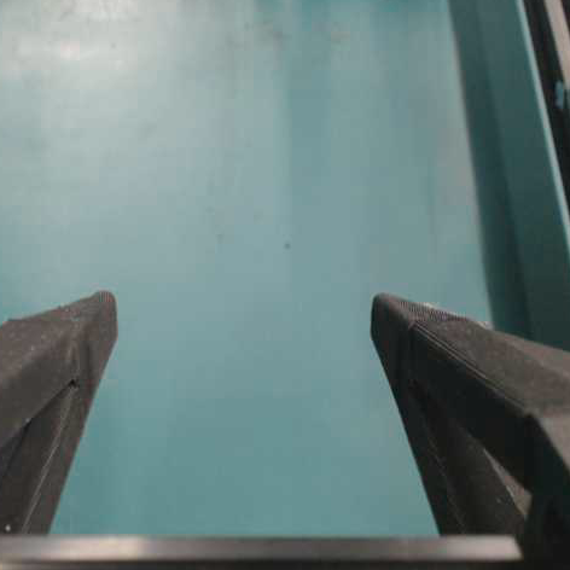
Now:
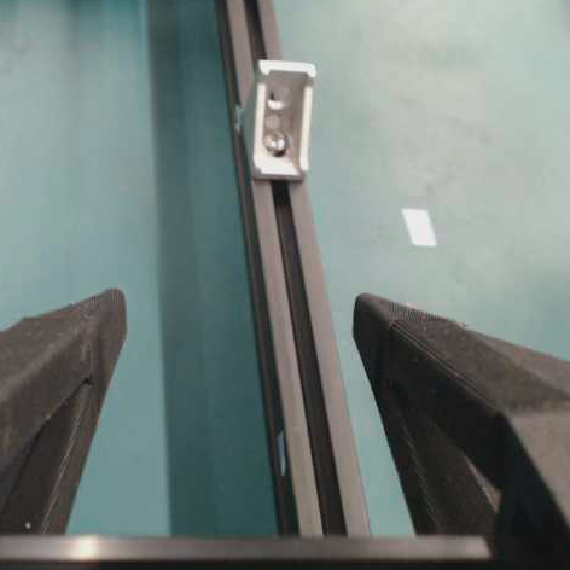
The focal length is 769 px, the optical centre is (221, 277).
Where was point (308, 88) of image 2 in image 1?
out of view
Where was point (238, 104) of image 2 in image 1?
[560, 80]
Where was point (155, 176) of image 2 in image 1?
[469, 151]
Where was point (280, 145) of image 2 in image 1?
out of view
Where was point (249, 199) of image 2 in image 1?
out of view
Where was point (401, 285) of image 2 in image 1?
out of view
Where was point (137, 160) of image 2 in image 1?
[451, 136]
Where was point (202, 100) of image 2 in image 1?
[508, 78]
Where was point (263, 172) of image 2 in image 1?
out of view
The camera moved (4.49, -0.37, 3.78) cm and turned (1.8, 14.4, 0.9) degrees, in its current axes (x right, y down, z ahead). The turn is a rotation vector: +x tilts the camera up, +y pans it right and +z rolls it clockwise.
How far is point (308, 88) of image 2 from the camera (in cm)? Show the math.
Match in image 1: out of view, so can't triangulate
Depth: about 25.3 cm
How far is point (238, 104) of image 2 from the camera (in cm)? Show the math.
Match in image 1: (560, 80)
Lens distortion: small
Corrected for the turn = (560, 80) rotated by (-1.8, -14.4, -0.9) degrees = (344, 115)
Disparity in x = 344 - 238 = 106 px
Pixels from centre = 344 - 221 = 123 px
Depth = (focal length * move right - pixels from centre * move ahead) / disparity = (769 * 4.49 - 123 * 3.78) / 106 = (3452.81 - 464.94) / 106 = 2987.87 / 106 = 28.2 cm
